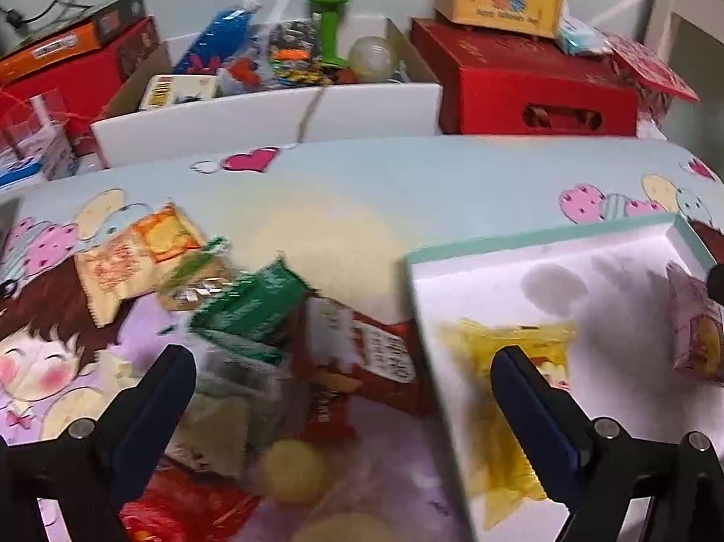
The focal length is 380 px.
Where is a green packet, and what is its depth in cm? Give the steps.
Position in the image: (255, 305)
Edge pixels: (232, 284), (268, 335)
Apparent size = sqrt((268 - 232)**2 + (335 - 284)**2) = 62 px
Physical size ~ 3.6 cm
Depth = focal length * physical size / apparent size = 380 * 3.6 / 62 = 22.1 cm
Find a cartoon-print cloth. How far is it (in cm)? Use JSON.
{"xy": [350, 206], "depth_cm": 30.3}
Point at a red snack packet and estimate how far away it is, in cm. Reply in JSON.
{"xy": [186, 522], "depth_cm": 13.0}
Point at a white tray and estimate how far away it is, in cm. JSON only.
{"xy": [600, 278], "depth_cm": 24.5}
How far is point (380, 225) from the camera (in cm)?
29.0
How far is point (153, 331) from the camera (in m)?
0.227
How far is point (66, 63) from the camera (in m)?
0.399
